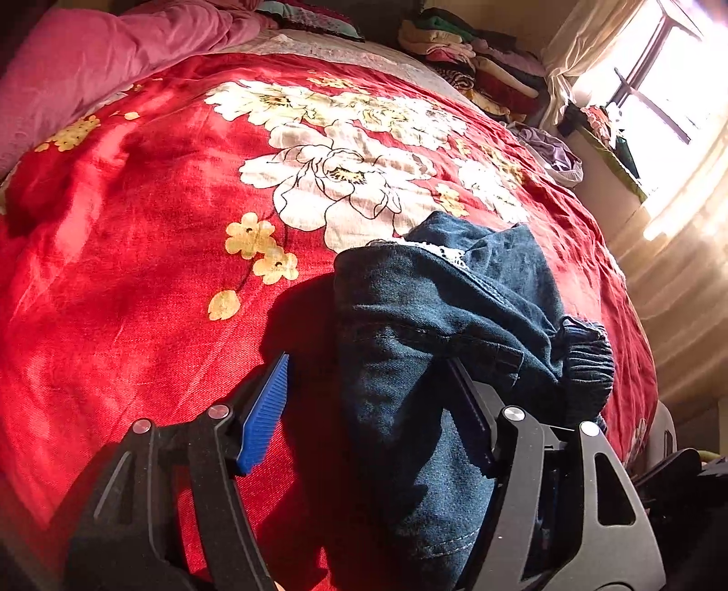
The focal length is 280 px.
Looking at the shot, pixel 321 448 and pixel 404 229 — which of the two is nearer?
pixel 321 448

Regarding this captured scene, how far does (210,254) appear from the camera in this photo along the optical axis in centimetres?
12.8

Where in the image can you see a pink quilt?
[105,68]

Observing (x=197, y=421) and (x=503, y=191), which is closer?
(x=197, y=421)

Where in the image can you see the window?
(660, 91)

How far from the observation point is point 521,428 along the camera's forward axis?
63mm

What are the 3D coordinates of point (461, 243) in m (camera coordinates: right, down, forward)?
(0.067, -0.031, 0.180)

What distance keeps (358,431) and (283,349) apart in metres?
0.049

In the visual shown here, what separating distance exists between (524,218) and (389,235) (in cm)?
21.3

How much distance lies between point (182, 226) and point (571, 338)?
21.8 cm

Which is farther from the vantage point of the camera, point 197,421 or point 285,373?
point 285,373

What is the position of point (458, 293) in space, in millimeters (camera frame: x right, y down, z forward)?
(41, 2, 116)

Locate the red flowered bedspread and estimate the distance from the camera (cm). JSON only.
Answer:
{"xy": [137, 273], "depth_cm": 10.9}

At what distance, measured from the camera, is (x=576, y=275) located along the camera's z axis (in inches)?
10.43

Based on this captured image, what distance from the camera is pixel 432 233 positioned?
173 mm

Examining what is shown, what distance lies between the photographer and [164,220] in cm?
13.0

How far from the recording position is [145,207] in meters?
0.128

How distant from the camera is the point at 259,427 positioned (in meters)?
0.075

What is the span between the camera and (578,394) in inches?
3.83
